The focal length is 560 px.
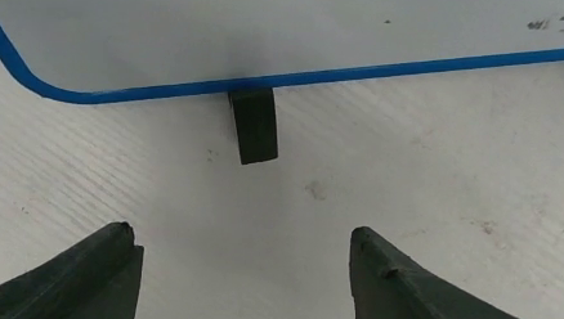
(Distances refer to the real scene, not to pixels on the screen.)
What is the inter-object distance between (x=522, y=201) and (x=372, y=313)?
5.38 inches

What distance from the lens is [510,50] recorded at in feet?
0.603

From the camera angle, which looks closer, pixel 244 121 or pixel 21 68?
pixel 21 68

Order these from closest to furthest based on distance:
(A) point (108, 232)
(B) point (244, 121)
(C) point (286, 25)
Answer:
1. (A) point (108, 232)
2. (C) point (286, 25)
3. (B) point (244, 121)

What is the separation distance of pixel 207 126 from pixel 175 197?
0.030 meters

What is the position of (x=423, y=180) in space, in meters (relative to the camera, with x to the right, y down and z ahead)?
(0.055, 0.008, 0.219)

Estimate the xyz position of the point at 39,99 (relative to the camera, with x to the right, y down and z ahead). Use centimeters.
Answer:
(-8.9, -2.2, 20.0)

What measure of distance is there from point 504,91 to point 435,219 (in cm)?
5.5

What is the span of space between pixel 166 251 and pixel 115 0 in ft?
0.345

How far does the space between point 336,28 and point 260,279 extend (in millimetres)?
105

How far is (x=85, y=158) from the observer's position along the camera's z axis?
206 millimetres

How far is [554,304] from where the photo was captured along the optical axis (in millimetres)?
234

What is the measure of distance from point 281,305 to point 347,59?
0.337ft

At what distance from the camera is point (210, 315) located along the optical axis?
0.725ft

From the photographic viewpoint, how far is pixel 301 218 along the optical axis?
21.7cm

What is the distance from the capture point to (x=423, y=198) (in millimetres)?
221

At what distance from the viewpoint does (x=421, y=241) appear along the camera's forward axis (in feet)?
0.734

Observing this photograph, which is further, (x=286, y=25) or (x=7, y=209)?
(x=7, y=209)

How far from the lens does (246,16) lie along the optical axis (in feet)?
0.508

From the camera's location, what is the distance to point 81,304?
0.099 metres

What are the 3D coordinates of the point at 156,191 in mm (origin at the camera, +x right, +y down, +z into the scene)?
(-48, 12, 210)

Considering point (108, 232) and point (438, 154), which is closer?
point (108, 232)

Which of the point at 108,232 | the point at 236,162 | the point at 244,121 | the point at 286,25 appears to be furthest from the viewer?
the point at 236,162
